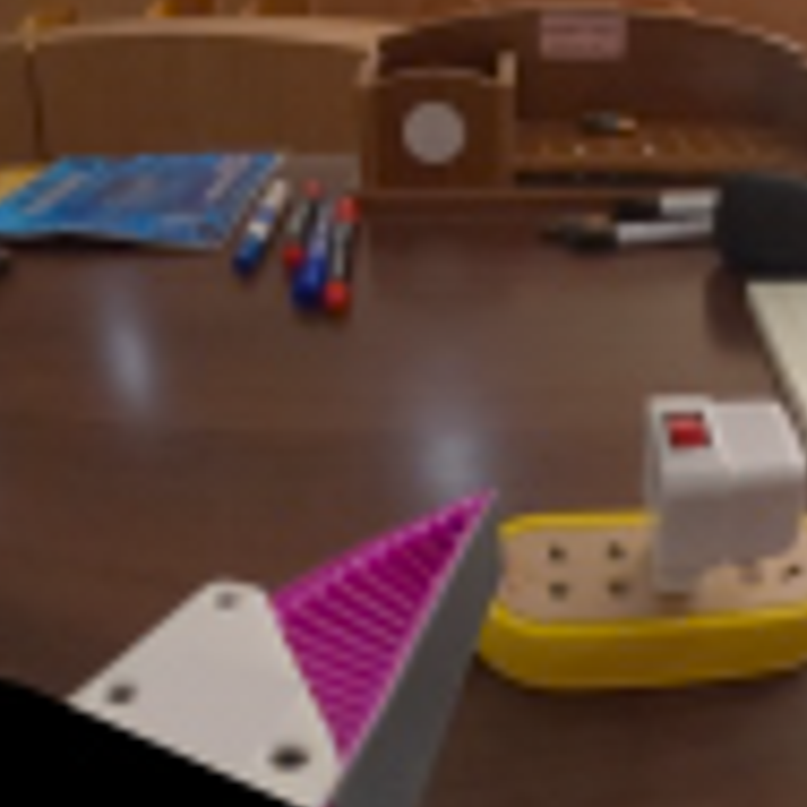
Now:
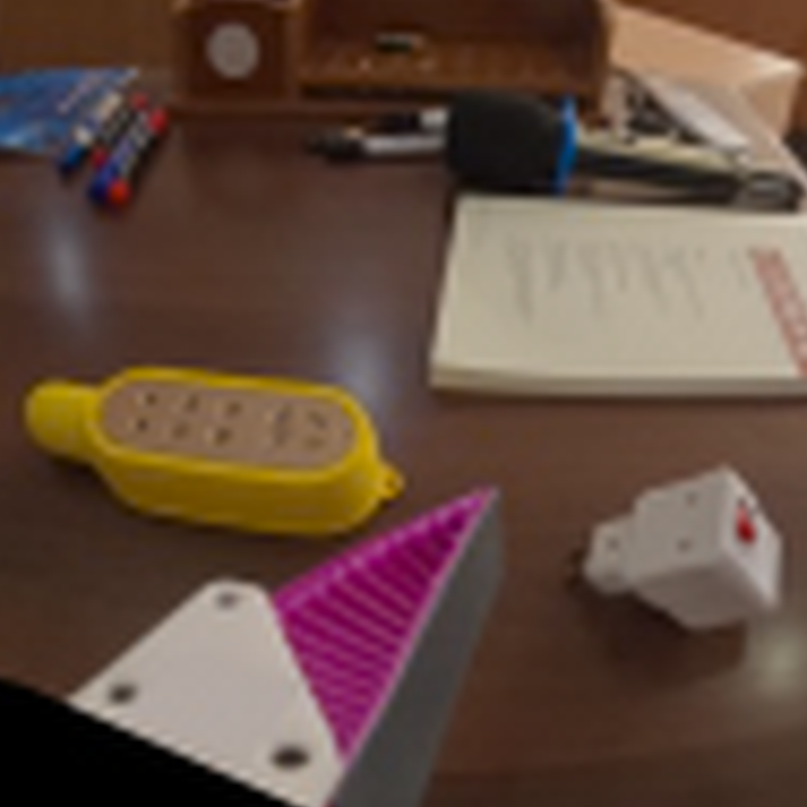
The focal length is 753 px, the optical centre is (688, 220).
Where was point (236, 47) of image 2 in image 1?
[437, 128]
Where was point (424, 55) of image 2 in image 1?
[639, 136]
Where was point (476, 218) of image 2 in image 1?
[780, 306]
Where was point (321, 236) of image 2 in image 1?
[614, 334]
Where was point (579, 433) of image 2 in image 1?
out of view
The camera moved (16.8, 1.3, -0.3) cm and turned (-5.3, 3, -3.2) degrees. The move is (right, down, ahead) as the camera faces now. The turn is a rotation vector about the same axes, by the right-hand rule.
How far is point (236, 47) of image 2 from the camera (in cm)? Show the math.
Same point in image 1: (437, 128)
Lens distortion: too large to triangulate
Estimated depth ≈ 55.1 cm
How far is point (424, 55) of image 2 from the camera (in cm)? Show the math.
Same point in image 1: (639, 136)
Lens distortion: too large to triangulate
Estimated depth ≈ 64.9 cm
